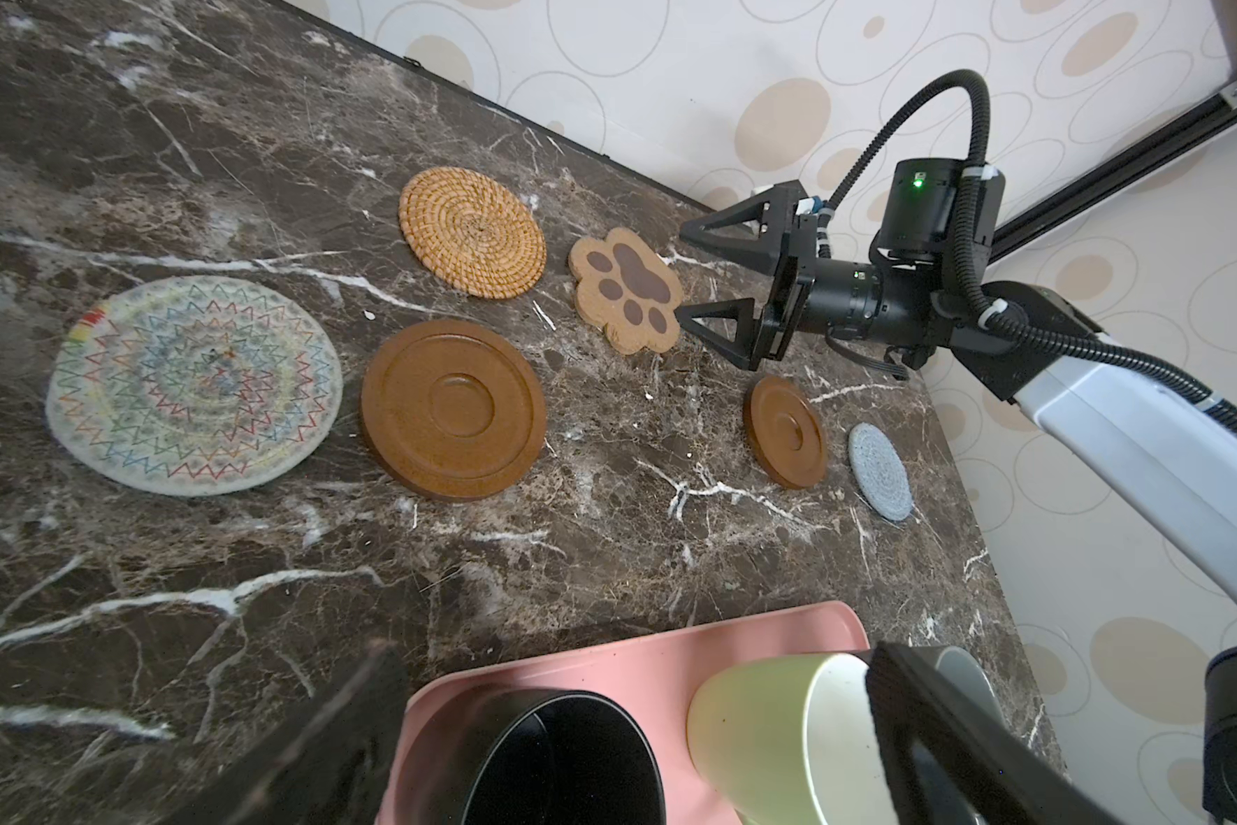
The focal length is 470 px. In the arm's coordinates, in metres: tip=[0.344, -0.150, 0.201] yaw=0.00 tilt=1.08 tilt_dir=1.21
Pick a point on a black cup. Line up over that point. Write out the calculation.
Black cup: pixel (519, 756)
Spot straight below the gripper: (424, 685)
Gap right in the image ≈ 0.054 m
Gap up in the image ≈ -0.030 m
Image right, in the arm's axes = (cos(yaw), sin(yaw)) = (cos(0.00), sin(0.00)) = (1.000, 0.000)
Image up, in the arm's axes = (-sin(yaw), cos(yaw)) = (0.000, 1.000)
Move = gap right * image right + gap up * image up = 0.054 * (1.000, 0.000) + (-0.030) * (0.000, 1.000) = (0.054, -0.030) m
Goal = tip + move = (0.344, -0.150) + (0.054, -0.030) = (0.398, -0.180) m
Length of the move = sqrt(0.054^2 + (-0.030)^2) = 0.062 m
Lined up before moving (within 0.02 m)? 0.062 >= 0.02, so no
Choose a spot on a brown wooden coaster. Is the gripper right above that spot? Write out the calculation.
Brown wooden coaster: pixel (454, 400)
Spot straight below the gripper: (424, 685)
Gap right in the image ≈ -0.010 m (measured parallel to the ground, though from here the point appears right of the landing spot)
Gap up in the image ≈ 0.144 m
Image right, in the arm's axes = (cos(yaw), sin(yaw)) = (cos(0.00), sin(0.00)) = (1.000, 0.000)
Image up, in the arm's axes = (-sin(yaw), cos(yaw)) = (0.000, 1.000)
Move = gap right * image right + gap up * image up = -0.010 * (1.000, 0.000) + 0.144 * (0.000, 1.000) = (-0.010, 0.144) m
Goal = tip + move = (0.344, -0.150) + (-0.010, 0.144) = (0.334, -0.006) m
Length of the move = sqrt((-0.010)^2 + 0.144^2) = 0.144 m
Lined up (within 0.02 m)? 0.144 >= 0.02, so no
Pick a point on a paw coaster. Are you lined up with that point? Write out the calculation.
Paw coaster: pixel (631, 293)
Spot straight below the gripper: (424, 685)
Gap right in the image ≈ 0.117 m
Gap up in the image ≈ 0.282 m
Image right, in the arm's axes = (cos(yaw), sin(yaw)) = (cos(0.00), sin(0.00)) = (1.000, 0.000)
Image up, in the arm's axes = (-sin(yaw), cos(yaw)) = (0.000, 1.000)
Move = gap right * image right + gap up * image up = 0.117 * (1.000, 0.000) + 0.282 * (0.000, 1.000) = (0.117, 0.282) m
Goal = tip + move = (0.344, -0.150) + (0.117, 0.282) = (0.461, 0.132) m
Length of the move = sqrt(0.117^2 + 0.282^2) = 0.305 m
Lined up (within 0.02 m)? 0.305 >= 0.02, so no
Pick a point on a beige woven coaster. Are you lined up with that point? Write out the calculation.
Beige woven coaster: pixel (472, 232)
Spot straight below the gripper: (424, 685)
Gap right in the image ≈ -0.020 m (measured parallel to the ground, though from here the point appears right of the landing spot)
Gap up in the image ≈ 0.273 m
Image right, in the arm's axes = (cos(yaw), sin(yaw)) = (cos(0.00), sin(0.00)) = (1.000, 0.000)
Image up, in the arm's axes = (-sin(yaw), cos(yaw)) = (0.000, 1.000)
Move = gap right * image right + gap up * image up = -0.020 * (1.000, 0.000) + 0.273 * (0.000, 1.000) = (-0.020, 0.273) m
Goal = tip + move = (0.344, -0.150) + (-0.020, 0.273) = (0.324, 0.123) m
Length of the move = sqrt((-0.020)^2 + 0.273^2) = 0.274 m
Lined up (within 0.02 m)? 0.274 >= 0.02, so no
